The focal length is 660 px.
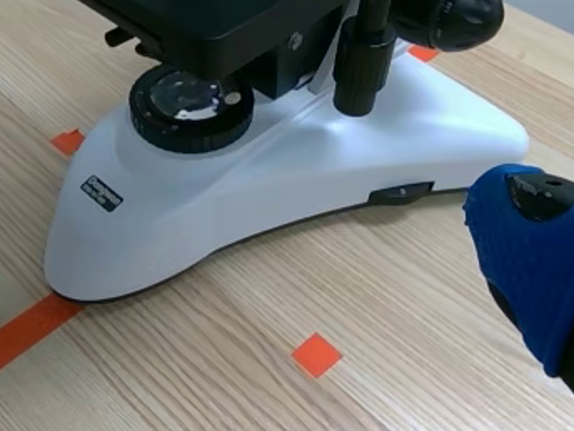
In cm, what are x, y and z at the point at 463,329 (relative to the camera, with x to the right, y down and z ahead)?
(9.5, 6.1, 36.0)

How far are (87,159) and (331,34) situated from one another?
14.6 centimetres

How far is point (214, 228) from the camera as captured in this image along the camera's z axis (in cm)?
34.7

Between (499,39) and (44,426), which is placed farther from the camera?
(499,39)

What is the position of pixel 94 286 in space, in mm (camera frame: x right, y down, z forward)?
(-97, 36, 330)

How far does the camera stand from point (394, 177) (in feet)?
1.281

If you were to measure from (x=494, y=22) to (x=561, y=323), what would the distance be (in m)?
0.271

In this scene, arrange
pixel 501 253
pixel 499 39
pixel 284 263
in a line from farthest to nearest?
1. pixel 499 39
2. pixel 284 263
3. pixel 501 253

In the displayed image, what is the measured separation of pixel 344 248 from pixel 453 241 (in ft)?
0.220

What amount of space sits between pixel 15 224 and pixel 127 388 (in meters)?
0.126

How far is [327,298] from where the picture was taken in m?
0.365

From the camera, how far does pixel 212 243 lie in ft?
1.162

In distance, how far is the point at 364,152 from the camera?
0.372 metres

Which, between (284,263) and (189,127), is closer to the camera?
(189,127)

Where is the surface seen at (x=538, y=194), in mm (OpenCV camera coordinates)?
(39, -3, 102)

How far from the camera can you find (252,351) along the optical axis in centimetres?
34.0

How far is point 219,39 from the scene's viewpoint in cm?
20.5

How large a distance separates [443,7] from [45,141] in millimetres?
264

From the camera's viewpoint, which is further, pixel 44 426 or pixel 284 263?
pixel 284 263

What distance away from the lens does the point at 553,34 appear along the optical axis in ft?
1.863

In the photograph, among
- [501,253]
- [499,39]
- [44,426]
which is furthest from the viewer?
[499,39]

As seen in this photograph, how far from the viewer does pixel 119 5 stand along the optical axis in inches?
8.60

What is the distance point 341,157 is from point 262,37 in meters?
0.152
